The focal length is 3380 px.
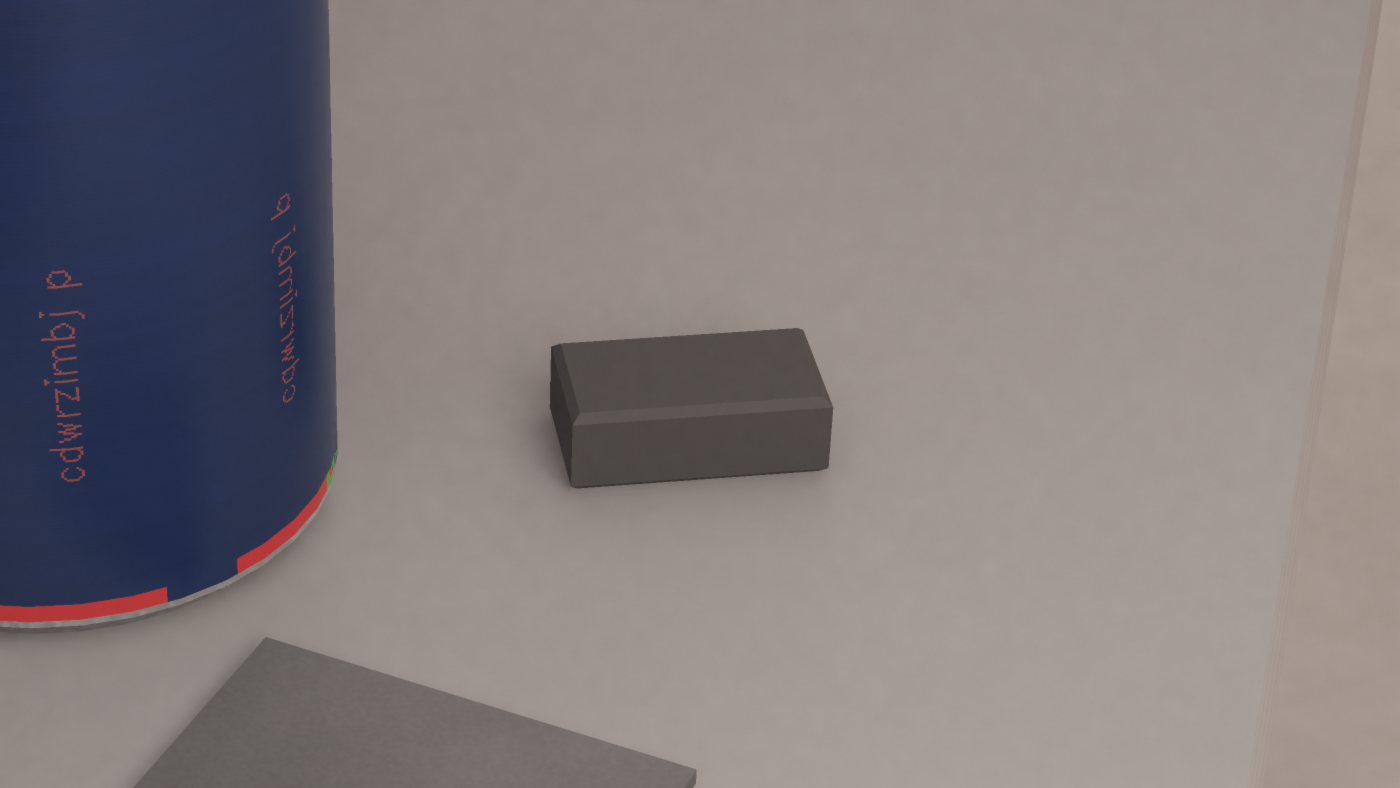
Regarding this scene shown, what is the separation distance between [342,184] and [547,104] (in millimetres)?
42

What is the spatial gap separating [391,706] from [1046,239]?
152 mm

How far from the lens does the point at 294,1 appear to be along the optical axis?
40.0 cm

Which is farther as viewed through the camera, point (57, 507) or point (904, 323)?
point (904, 323)

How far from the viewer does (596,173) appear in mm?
530

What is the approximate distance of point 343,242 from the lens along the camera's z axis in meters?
0.510

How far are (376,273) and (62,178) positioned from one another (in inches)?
4.65

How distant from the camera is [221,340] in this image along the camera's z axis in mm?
411

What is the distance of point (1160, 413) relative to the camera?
481 mm

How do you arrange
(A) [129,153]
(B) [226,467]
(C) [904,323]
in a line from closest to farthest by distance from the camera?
(A) [129,153] → (B) [226,467] → (C) [904,323]

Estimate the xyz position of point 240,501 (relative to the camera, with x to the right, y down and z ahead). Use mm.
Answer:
(-58, 14, 427)

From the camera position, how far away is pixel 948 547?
1.483 ft

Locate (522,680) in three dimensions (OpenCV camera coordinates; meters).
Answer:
(-0.022, 0.036, 0.425)

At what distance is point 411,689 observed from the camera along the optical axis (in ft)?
1.373

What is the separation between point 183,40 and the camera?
1.266 ft

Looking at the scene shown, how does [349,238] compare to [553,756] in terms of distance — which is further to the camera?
[349,238]

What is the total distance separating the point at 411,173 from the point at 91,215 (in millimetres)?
139

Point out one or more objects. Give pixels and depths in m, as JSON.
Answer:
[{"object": "block", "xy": [689, 407], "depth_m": 0.455}]
